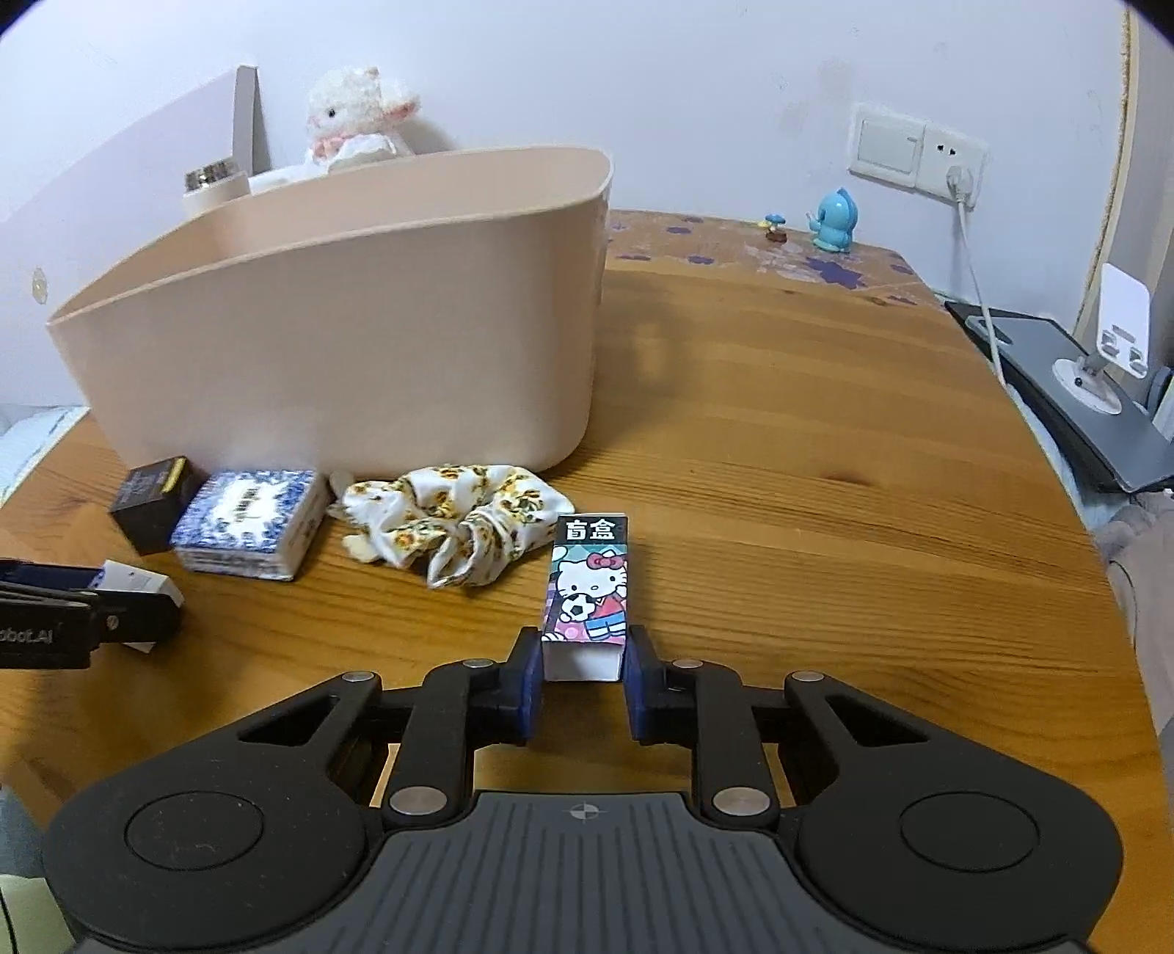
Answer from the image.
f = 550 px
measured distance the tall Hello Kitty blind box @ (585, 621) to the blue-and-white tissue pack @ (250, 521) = 6 inches
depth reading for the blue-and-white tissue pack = 8 inches
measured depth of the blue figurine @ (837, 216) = 19 inches
